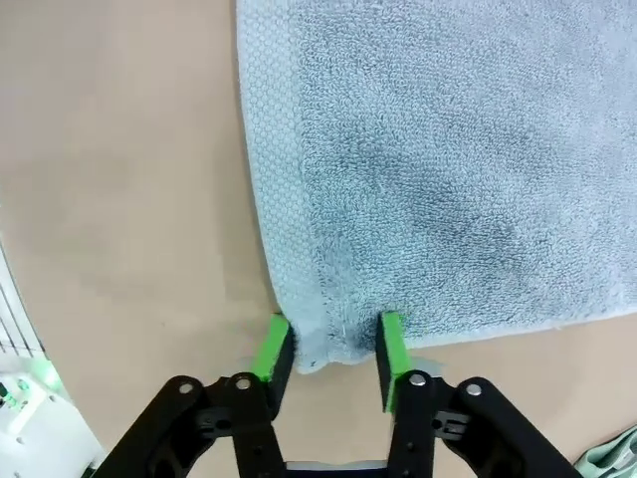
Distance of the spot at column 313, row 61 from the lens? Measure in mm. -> Approximately 110 mm.
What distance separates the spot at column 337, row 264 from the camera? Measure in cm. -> Approximately 14.1 cm.
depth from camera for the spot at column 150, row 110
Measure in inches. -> Approximately 4.4 in.
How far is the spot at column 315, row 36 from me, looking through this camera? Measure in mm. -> Approximately 106 mm.
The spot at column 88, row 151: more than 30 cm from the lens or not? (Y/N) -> N.
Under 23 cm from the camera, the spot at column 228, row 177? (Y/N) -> Y.
